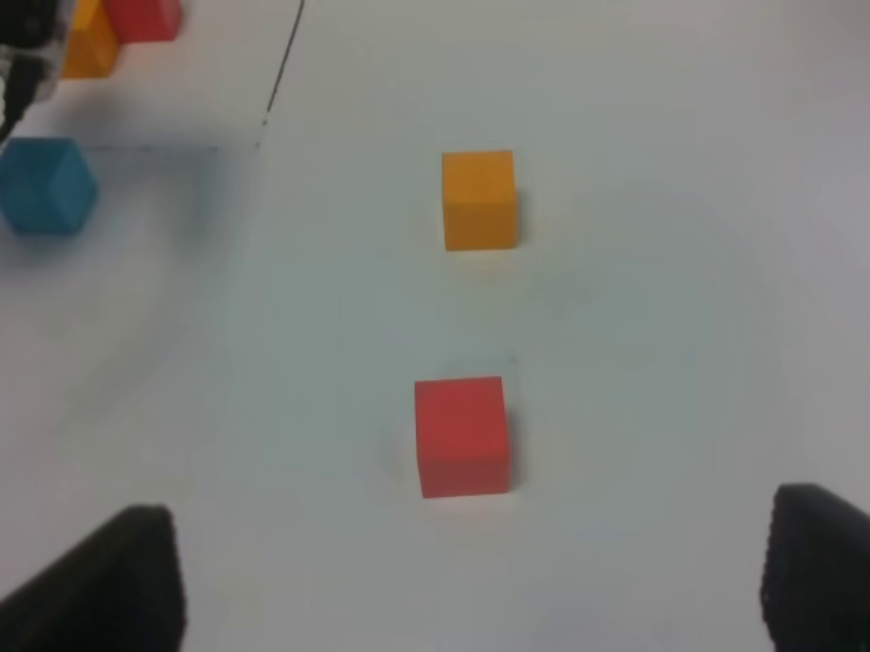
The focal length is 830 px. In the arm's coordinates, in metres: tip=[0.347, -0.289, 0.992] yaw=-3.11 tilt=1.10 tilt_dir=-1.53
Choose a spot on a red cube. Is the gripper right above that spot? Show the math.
Red cube: at (462, 435)
Where the gripper would land: below the image
Gap right in the image ≈ 0.011 m
Gap up in the image ≈ 0.134 m
Image right, in the arm's axes = (cos(yaw), sin(yaw)) = (cos(-3.11), sin(-3.11)) = (-1.000, -0.032)
Image up, in the arm's axes = (-sin(yaw), cos(yaw)) = (0.032, -1.000)
Move = gap right * image right + gap up * image up = 0.011 * (-1.000, -0.032) + 0.134 * (0.032, -1.000) = (-0.007, -0.134) m
Target = tip + move = (0.347, -0.289) + (-0.007, -0.134) = (0.340, -0.423) m
Length of the move = sqrt((-0.007)^2 + (-0.134)^2) = 0.134 m
Lined up (within 0.02 m)? 0.134 >= 0.02, so no
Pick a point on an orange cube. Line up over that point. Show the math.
Orange cube: at (479, 200)
Where the gripper would land: below the image
Gap right in the image ≈ 0.026 m
Gap up in the image ≈ 0.271 m
Image right, in the arm's axes = (cos(yaw), sin(yaw)) = (cos(-3.11), sin(-3.11)) = (-1.000, -0.032)
Image up, in the arm's axes = (-sin(yaw), cos(yaw)) = (0.032, -1.000)
Move = gap right * image right + gap up * image up = 0.026 * (-1.000, -0.032) + 0.271 * (0.032, -1.000) = (-0.017, -0.272) m
Target = tip + move = (0.347, -0.289) + (-0.017, -0.272) = (0.330, -0.561) m
Length of the move = sqrt((-0.017)^2 + (-0.272)^2) = 0.273 m
Lined up before moving (within 0.02 m)? 0.273 >= 0.02, so no
